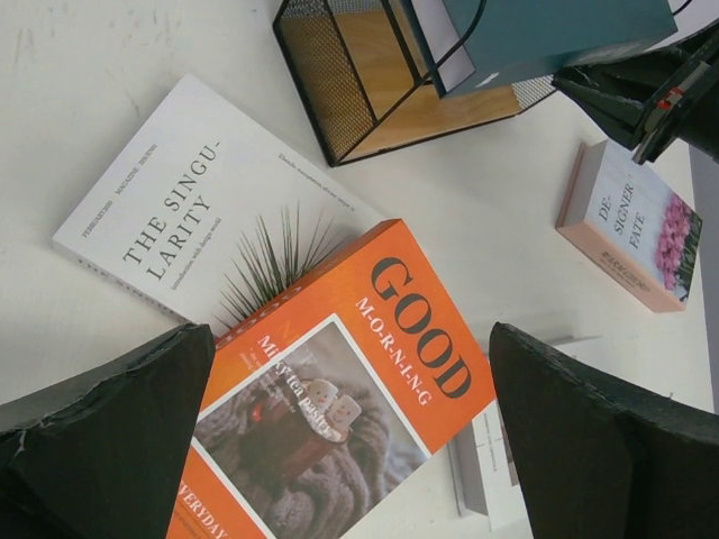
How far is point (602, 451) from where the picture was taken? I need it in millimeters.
81

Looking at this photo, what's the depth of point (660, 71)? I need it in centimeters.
37.6

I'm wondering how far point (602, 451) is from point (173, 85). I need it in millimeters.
454

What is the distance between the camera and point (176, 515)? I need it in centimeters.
32.3

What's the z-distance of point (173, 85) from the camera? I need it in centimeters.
43.4

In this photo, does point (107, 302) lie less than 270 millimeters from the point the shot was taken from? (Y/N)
N

